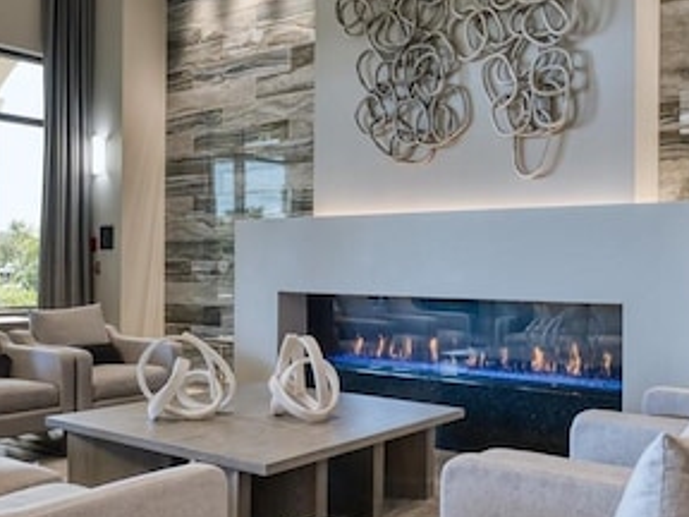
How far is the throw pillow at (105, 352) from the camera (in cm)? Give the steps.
Edge pixels: (78, 348), (125, 361)
Actual size: about 35.7 cm
Size in pixels = sqrt((125 - 78)^2 + (361 - 348)^2) = 49 px
Focal length: about 790 px
Distance from the camera = focal length * actual size / size in pixels = 790 * 35.7 / 49 = 575.6 cm
